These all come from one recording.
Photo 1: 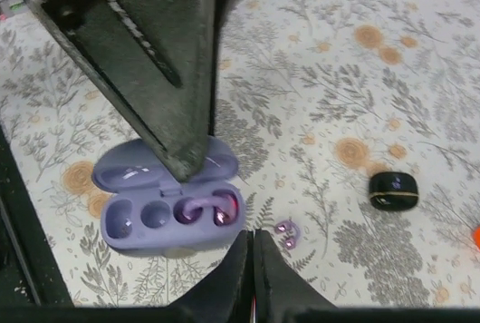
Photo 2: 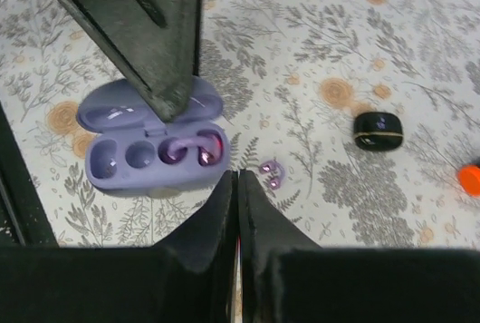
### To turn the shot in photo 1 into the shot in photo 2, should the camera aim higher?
no

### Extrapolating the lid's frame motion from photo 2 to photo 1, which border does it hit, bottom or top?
bottom

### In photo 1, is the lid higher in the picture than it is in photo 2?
no

